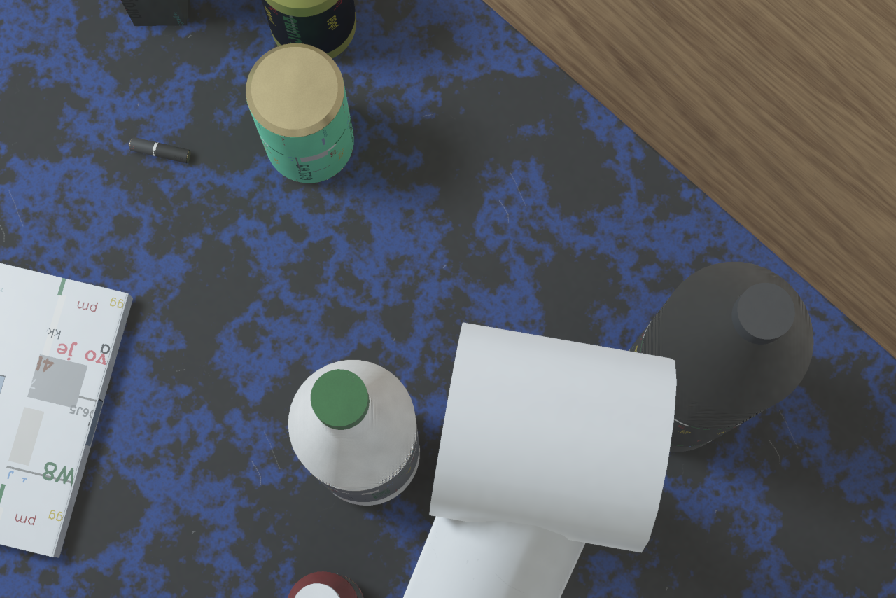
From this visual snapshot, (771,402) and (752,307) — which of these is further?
(771,402)

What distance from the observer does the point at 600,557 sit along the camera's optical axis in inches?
41.67

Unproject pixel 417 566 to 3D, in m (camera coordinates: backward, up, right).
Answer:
(-0.508, -0.091, -0.010)

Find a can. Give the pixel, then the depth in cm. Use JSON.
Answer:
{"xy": [301, 112], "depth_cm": 99.4}

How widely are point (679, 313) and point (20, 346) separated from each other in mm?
492

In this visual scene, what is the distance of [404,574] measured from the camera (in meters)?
1.055

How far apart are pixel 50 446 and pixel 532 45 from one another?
1.515 ft

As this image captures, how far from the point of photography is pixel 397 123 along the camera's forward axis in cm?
112.0

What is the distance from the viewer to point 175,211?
3.629 ft

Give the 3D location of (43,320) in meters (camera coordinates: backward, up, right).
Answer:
(-1.071, -0.015, -0.290)

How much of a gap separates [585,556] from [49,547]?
0.376 metres

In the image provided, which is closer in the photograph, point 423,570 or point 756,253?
point 423,570

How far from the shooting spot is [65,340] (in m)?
1.069

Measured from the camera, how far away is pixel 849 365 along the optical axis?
108.6 centimetres

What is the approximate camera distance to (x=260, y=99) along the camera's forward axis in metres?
0.996

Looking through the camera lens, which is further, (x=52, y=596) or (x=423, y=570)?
(x=52, y=596)

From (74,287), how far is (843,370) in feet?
1.838

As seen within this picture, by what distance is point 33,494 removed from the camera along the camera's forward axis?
1.047 m

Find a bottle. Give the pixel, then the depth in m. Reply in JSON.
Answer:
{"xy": [729, 348], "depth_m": 0.806}
